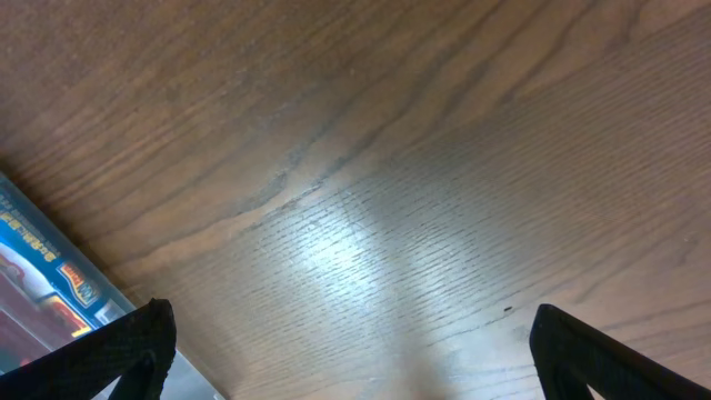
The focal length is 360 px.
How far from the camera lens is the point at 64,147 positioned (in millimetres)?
228

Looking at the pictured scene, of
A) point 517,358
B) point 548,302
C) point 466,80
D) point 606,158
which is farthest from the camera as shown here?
point 517,358

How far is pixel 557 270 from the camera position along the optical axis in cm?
27.0

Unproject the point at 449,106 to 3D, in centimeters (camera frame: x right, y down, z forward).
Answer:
(5.9, -5.6, 21.8)

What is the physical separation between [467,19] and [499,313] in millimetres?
219

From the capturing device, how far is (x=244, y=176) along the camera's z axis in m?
0.24

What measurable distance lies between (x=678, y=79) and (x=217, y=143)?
281 mm

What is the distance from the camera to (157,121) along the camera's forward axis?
22.1cm

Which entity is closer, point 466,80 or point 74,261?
point 466,80

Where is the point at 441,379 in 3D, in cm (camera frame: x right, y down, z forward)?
(8.0, 16.2, 32.1)

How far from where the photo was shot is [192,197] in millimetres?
243

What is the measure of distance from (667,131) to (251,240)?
281mm

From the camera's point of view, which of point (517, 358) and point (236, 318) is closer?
point (236, 318)

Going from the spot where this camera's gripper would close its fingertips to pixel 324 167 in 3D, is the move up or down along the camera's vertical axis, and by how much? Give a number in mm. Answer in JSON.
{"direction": "up", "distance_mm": 55}

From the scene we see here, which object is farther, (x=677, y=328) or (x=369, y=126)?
(x=677, y=328)

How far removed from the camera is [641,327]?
29.5 cm

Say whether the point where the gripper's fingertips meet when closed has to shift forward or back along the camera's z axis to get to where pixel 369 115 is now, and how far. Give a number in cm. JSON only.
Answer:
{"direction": "forward", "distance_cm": 12.5}

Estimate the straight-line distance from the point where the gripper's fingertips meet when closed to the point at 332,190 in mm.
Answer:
152

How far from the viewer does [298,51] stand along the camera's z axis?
0.670ft

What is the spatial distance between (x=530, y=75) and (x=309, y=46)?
0.13 m

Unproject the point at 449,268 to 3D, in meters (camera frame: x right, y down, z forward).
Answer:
(0.072, 0.052, 0.269)

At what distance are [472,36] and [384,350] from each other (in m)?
0.25

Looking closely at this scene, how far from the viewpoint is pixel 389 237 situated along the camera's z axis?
0.26m

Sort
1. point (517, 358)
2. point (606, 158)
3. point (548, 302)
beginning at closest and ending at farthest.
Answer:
1. point (606, 158)
2. point (548, 302)
3. point (517, 358)

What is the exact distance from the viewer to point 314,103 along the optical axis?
0.22 m

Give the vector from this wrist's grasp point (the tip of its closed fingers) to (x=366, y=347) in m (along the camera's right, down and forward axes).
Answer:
(0.012, 0.090, 0.208)

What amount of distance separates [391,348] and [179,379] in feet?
0.62
